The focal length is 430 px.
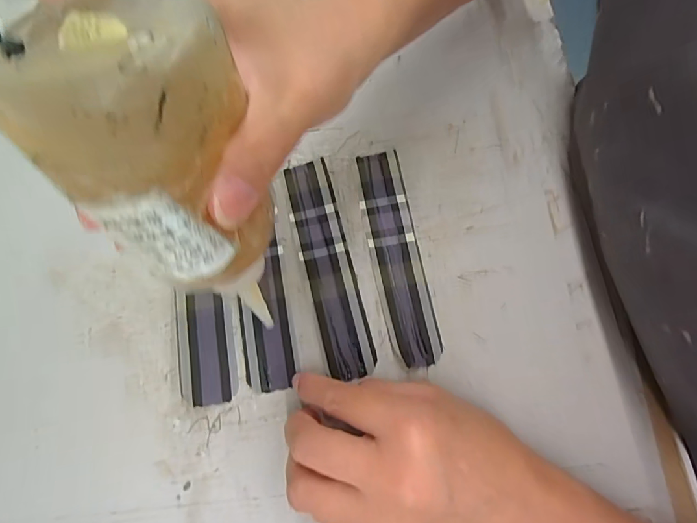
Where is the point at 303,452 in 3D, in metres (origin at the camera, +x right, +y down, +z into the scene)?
(-0.020, 0.086, 0.196)

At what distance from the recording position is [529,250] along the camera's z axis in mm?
279

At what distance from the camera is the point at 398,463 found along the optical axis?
7.39 inches

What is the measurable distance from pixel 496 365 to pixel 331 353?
0.098 m

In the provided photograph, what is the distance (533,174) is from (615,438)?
0.555 ft

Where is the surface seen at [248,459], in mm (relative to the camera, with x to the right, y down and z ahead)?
(-56, 110, 242)

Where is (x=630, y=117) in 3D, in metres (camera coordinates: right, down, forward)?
(0.139, -0.071, 0.214)

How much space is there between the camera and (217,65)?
0.399ft

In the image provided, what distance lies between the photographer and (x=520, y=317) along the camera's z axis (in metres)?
0.265

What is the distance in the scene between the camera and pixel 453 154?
29.9cm

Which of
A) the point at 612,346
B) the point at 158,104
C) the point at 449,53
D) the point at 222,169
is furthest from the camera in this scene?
the point at 449,53

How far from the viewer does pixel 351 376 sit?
0.257 metres

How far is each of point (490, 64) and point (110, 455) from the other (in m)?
0.351

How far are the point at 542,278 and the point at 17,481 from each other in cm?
32.1

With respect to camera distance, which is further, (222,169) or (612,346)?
(612,346)

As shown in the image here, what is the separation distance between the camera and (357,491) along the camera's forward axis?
191 mm

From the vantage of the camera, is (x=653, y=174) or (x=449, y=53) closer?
(x=653, y=174)

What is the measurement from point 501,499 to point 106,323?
23.3 cm

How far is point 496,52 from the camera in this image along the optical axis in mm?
320

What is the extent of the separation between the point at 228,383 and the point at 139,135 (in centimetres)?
17.6

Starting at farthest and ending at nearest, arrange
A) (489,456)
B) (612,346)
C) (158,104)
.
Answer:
(612,346) → (489,456) → (158,104)

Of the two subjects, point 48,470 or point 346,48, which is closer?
point 346,48

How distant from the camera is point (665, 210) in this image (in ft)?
0.646
